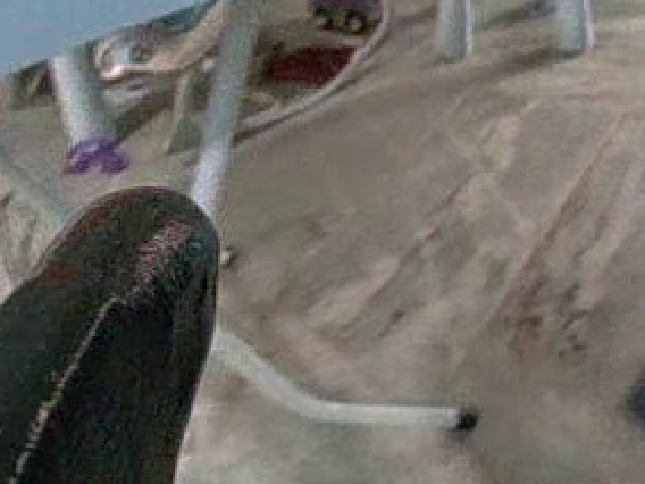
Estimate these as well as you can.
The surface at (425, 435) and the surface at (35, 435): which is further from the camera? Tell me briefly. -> Looks like the surface at (425, 435).
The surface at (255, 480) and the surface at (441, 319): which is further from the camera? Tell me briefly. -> Looks like the surface at (441, 319).
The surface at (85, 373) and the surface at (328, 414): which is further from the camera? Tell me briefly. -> Looks like the surface at (328, 414).
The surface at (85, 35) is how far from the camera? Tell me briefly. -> 46 cm from the camera.
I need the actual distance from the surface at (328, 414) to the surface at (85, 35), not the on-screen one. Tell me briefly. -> ~62 cm
